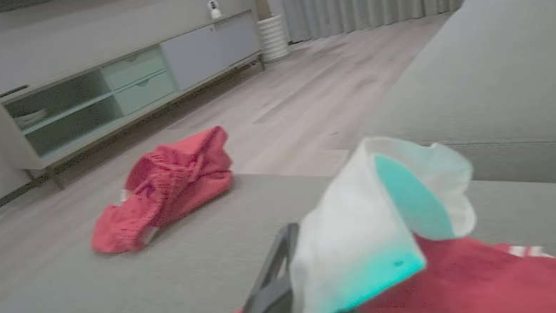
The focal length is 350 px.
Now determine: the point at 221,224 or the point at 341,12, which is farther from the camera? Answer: Probably the point at 341,12.
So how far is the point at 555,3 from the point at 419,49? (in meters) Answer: About 1.63 meters apart.
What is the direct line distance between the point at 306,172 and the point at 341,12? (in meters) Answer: Approximately 3.03 meters.
